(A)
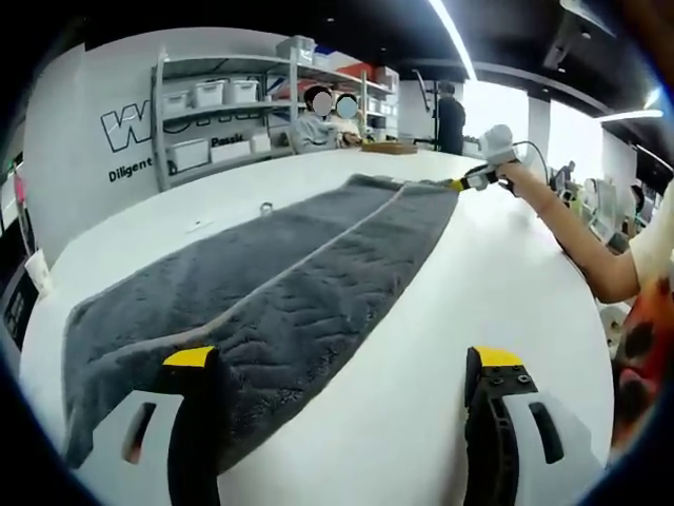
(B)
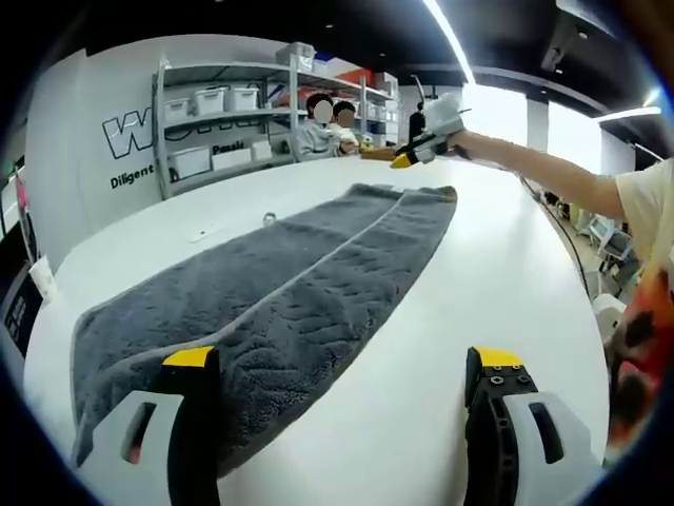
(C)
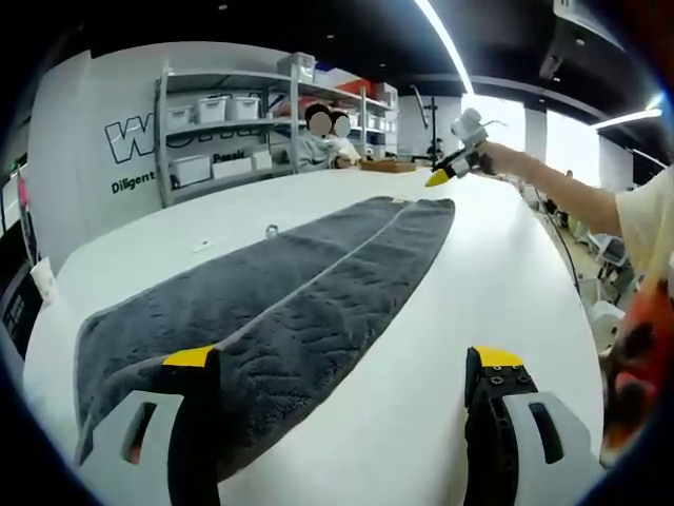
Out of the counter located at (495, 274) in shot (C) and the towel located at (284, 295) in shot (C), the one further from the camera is the counter.
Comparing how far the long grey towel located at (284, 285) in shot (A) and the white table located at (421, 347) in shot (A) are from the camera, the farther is the long grey towel.
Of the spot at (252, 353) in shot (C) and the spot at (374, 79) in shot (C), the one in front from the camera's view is the spot at (252, 353) in shot (C).
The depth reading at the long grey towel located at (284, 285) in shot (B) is 7.9 in.
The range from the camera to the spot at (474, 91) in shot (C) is 145.4 in.
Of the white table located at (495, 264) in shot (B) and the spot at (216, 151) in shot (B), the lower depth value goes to the white table located at (495, 264) in shot (B).
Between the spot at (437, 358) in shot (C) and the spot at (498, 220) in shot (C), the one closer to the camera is the spot at (437, 358) in shot (C).
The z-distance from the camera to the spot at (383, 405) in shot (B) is 4.3 in.
